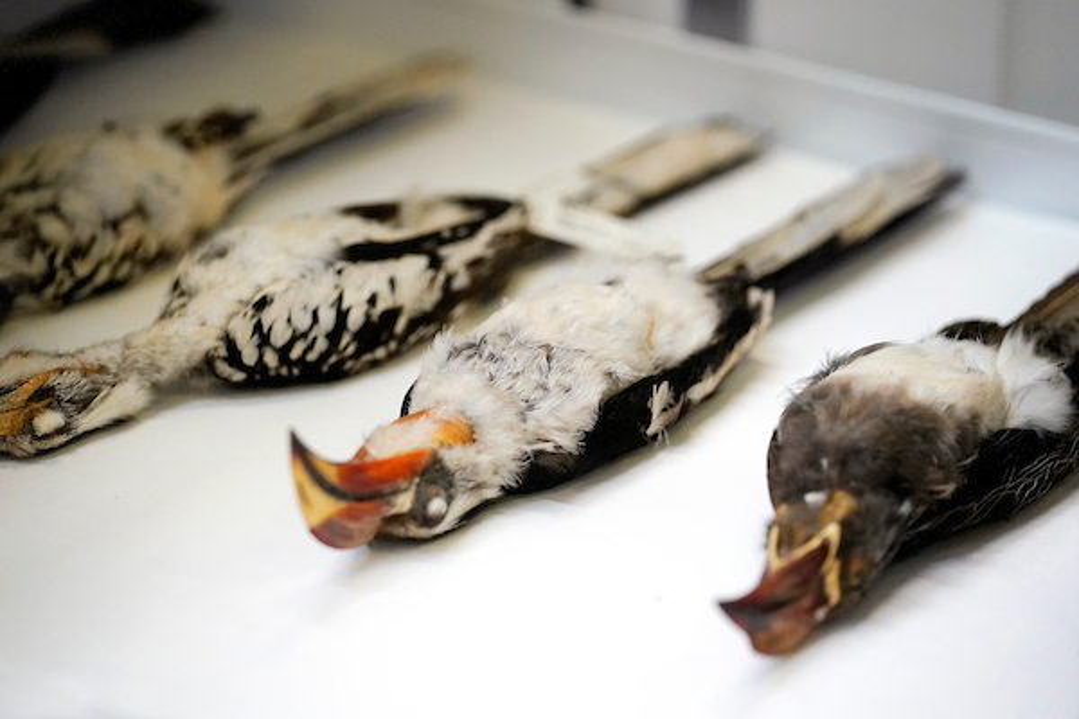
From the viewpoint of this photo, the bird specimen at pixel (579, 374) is 813 mm away.
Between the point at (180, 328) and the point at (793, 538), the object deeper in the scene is the point at (180, 328).
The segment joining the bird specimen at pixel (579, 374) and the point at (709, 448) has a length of 81 mm.
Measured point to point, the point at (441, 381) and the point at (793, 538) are 192 mm apart.
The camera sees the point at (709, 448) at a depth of 851 mm.
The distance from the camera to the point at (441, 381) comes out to 822 mm.
